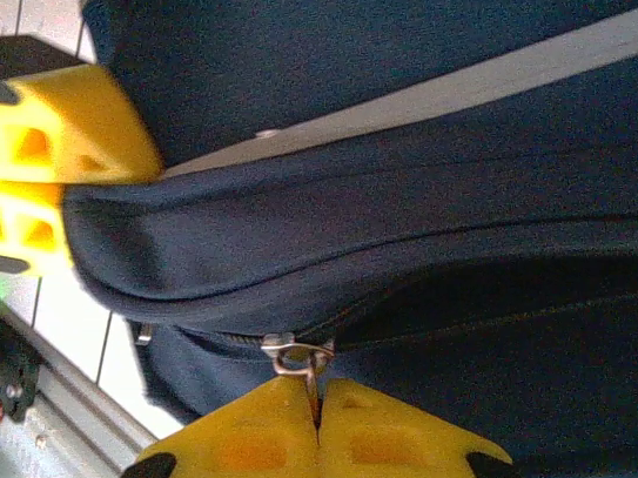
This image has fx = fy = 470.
1. How far is pixel <396, 243> from where the picture was taken (millimetres)?
84 mm.
2. depth from camera for pixel <122, 122>
I need it in millimetres.
125 mm.
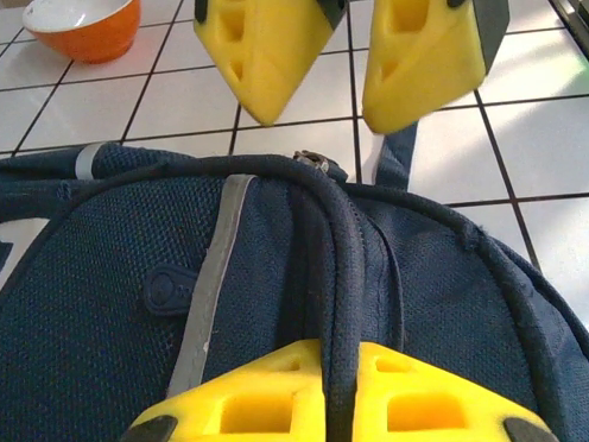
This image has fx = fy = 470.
3. How far is pixel <495, 26> from where the picture was taken (millimetres)?
133 mm.
4. depth from camera for pixel <448, 67>
I need it in millimetres.
121 mm.
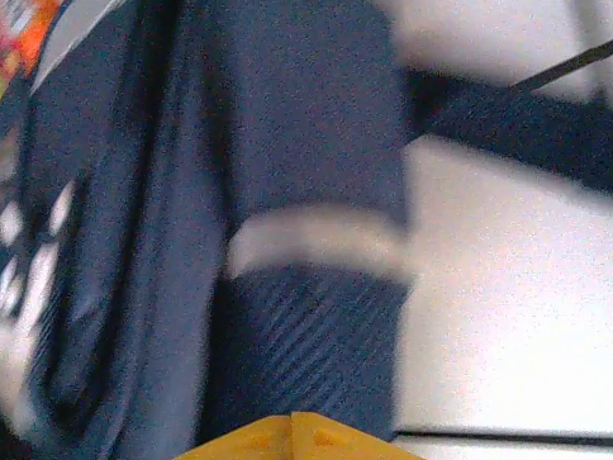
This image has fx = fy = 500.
5. How far is pixel <137, 295> from where the picture was taken (millimetres)?
130 mm.
6. depth from camera for pixel <327, 47>
I need it in millimetres.
134 mm.
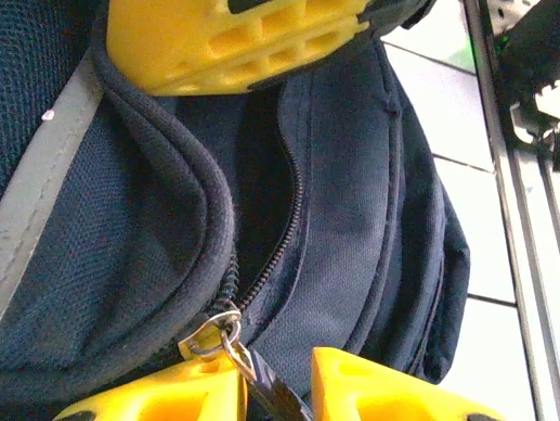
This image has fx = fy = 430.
7. How far is pixel <283, 408> from where the picture was taken (millimetres)?
87 mm.
8. depth from camera for pixel <554, 125>
I need it in millimetres.
350 mm.
